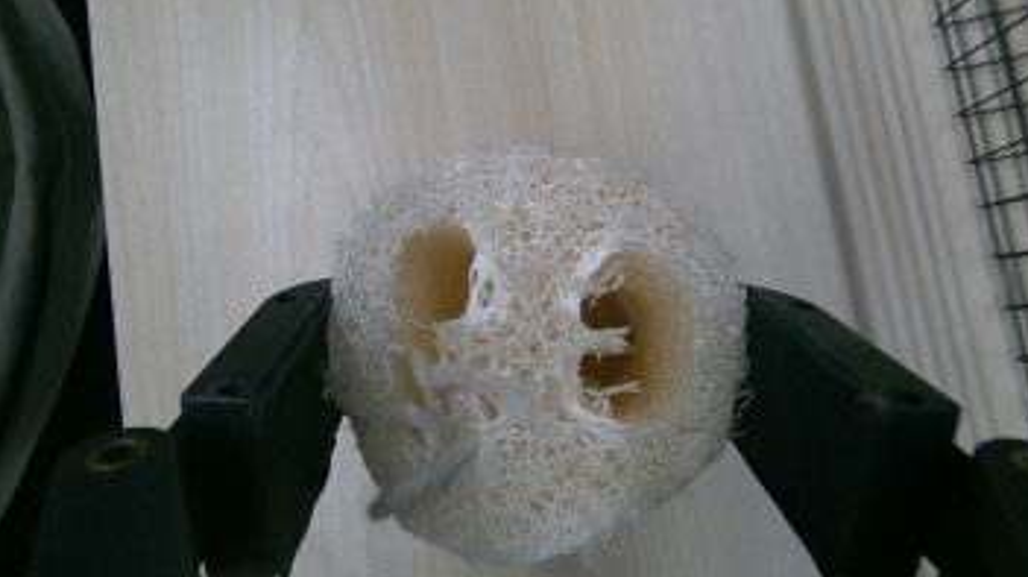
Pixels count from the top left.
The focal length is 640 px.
[request] Before I do anything, I need to know how wide the loofah is.
[reply] 0.056 m, roughly.
[request] what depth is the loofah at
[reply] It's roughly 0.080 m from the lens.
